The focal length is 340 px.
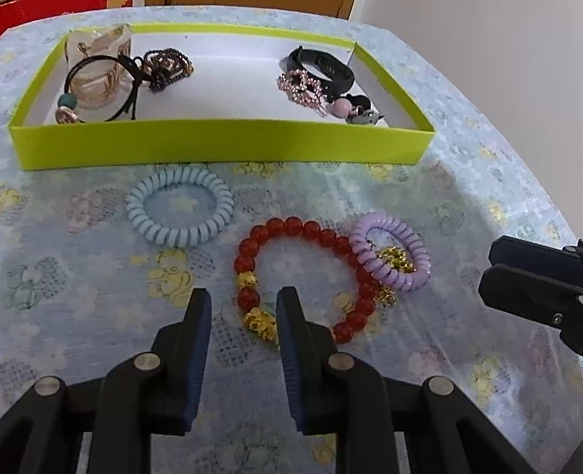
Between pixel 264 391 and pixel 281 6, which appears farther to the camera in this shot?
pixel 281 6

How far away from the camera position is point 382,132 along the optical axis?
203 mm

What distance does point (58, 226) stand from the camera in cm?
13.8

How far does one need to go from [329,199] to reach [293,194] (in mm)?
22

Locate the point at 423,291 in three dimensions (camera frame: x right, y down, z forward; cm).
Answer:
(7.4, 3.1, 17.5)

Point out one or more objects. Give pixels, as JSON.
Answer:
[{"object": "black band", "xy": [323, 71]}]

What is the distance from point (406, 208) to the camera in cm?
21.1

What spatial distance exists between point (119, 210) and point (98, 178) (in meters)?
0.03

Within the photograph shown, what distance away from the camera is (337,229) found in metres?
0.18

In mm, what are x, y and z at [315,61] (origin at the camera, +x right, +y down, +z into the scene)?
(28, -169, 294)

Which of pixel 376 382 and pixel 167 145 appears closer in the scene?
pixel 376 382

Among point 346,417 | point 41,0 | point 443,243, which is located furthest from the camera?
point 41,0

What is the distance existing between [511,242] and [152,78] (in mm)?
251

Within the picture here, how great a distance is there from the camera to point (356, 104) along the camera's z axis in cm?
24.8

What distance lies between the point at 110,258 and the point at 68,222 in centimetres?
3.3

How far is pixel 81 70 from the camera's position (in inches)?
6.46

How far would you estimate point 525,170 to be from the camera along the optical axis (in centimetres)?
30.9

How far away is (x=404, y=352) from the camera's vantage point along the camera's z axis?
15.1 centimetres
